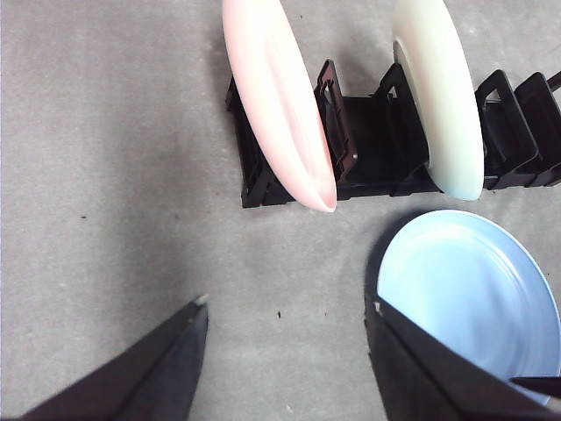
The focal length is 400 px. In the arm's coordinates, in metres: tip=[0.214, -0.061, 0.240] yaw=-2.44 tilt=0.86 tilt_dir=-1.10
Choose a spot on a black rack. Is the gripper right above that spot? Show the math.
Black rack: pixel (367, 150)
Spot straight below the gripper: (215, 373)
Offset right in the image: about 0.141 m
Offset up in the image: about 0.220 m
Image right, in the arm's axes = (cos(yaw), sin(yaw)) = (cos(-2.44), sin(-2.44)) = (-0.764, -0.645)
Image up, in the arm's axes = (-sin(yaw), cos(yaw)) = (0.645, -0.764)
Move = offset right * image right + offset up * image up = 0.141 * (-0.764, -0.645) + 0.220 * (0.645, -0.764) = (0.034, -0.259) m
Goal = tip + move = (0.214, -0.061) + (0.034, -0.259) = (0.248, -0.320) m
Distance to move = sqrt(0.034^2 + (-0.259)^2) = 0.261 m
Lined up (within 0.02 m)? 0.261 >= 0.02, so no
